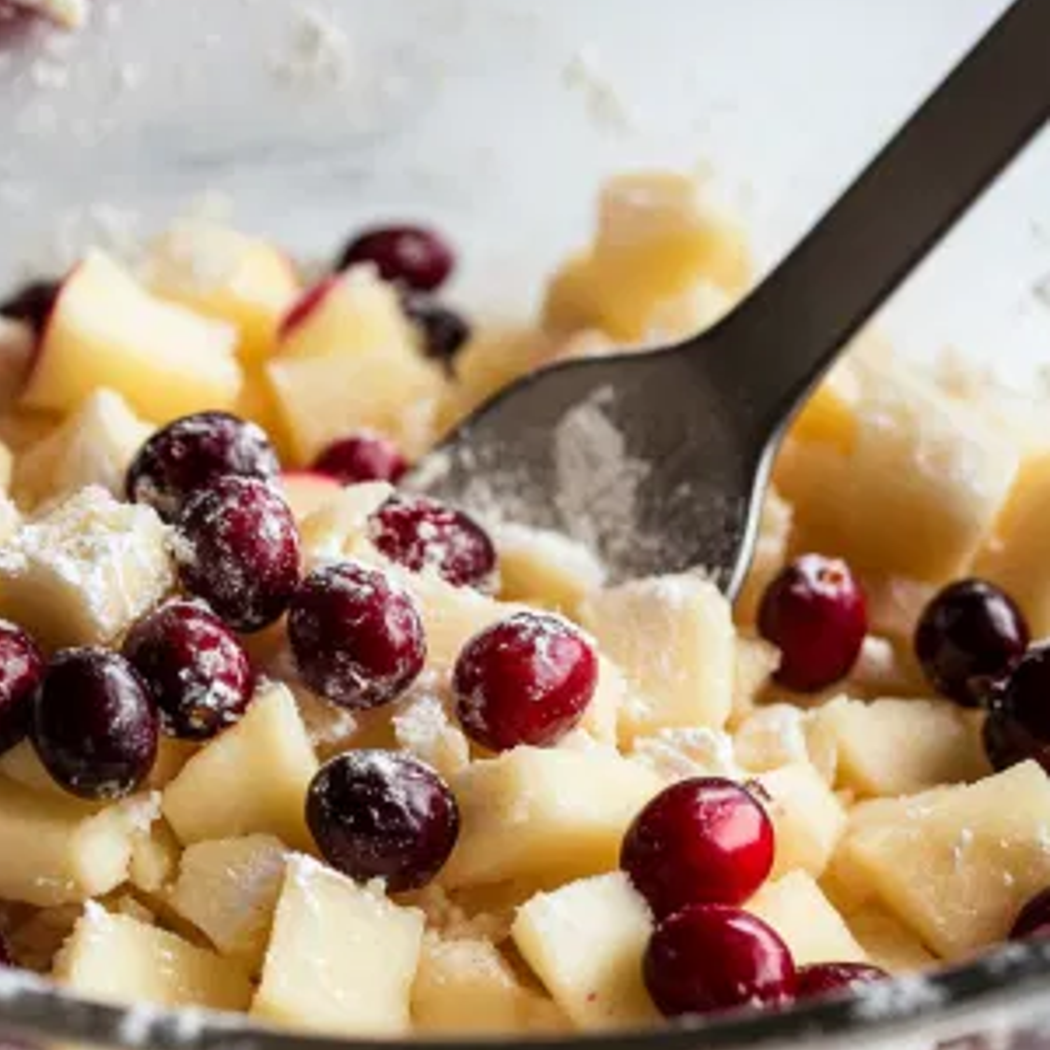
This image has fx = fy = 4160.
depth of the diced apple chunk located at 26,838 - 41.4 cm
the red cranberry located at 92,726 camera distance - 40.8 cm
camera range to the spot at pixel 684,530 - 48.4 cm
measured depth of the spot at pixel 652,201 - 51.9 cm
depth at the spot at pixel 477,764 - 42.3 cm
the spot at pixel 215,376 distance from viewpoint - 50.7 cm
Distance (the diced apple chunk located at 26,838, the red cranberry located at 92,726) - 1.5 cm
